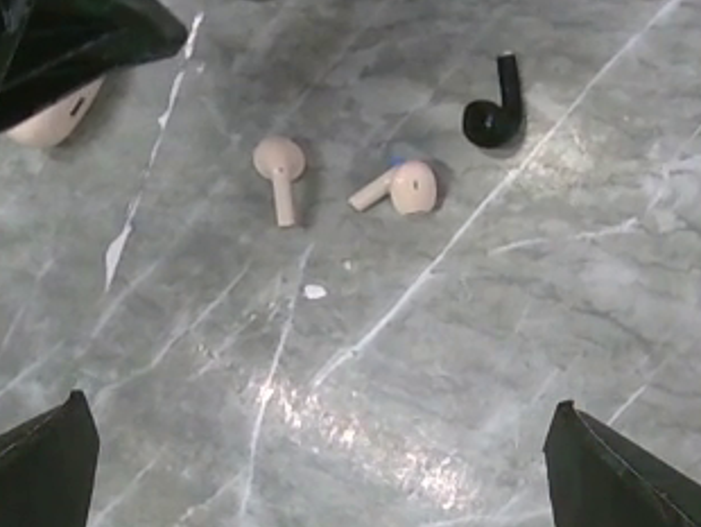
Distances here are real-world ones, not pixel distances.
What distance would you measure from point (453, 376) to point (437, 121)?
8.5 centimetres

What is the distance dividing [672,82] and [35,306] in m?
0.254

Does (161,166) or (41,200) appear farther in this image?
(41,200)

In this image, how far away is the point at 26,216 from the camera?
36.6 cm

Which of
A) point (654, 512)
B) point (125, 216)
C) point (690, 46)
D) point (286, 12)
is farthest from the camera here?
point (125, 216)

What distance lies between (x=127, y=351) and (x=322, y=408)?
0.085m

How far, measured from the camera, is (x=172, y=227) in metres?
0.337

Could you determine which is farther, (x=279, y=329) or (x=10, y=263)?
(x=10, y=263)

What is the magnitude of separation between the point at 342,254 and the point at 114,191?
0.333 feet

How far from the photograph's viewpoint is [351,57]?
314 mm

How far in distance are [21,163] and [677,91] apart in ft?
0.835

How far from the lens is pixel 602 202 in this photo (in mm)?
276

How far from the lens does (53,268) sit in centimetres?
35.9

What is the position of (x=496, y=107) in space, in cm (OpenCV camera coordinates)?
(4.6, -4.9, 28.2)

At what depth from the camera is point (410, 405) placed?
0.968 feet

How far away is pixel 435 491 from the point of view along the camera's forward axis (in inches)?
11.38

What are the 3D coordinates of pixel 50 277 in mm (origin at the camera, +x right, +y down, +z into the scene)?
(-121, 6, 359)

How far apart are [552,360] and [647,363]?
28mm

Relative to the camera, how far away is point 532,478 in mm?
277

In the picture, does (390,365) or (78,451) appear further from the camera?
(390,365)

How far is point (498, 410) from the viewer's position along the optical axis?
28.3cm

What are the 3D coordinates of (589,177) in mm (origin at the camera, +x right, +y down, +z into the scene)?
(74, -26, 278)

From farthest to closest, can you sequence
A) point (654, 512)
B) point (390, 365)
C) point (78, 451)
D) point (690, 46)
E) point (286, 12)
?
point (286, 12) → point (390, 365) → point (690, 46) → point (78, 451) → point (654, 512)
